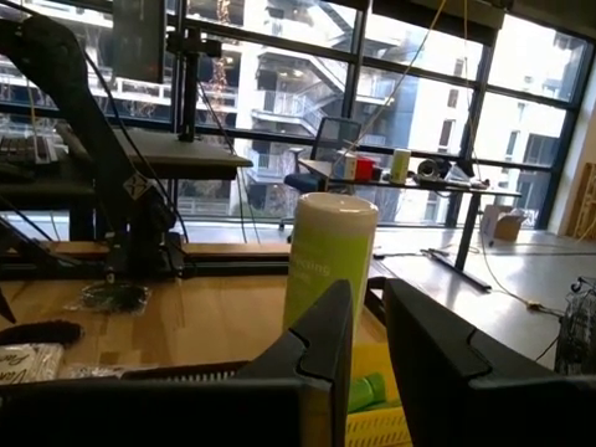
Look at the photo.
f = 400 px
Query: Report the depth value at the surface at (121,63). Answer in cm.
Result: The surface at (121,63) sits about 112.8 centimetres away.
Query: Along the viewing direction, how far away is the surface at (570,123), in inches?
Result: About 175.6 inches from the camera.
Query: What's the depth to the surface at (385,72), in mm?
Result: The depth is 3767 millimetres.
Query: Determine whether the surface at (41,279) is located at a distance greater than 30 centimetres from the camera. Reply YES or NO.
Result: YES
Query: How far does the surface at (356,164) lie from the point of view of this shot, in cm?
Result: Depth: 263.0 centimetres.
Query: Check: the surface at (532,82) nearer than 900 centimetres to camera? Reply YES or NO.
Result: YES
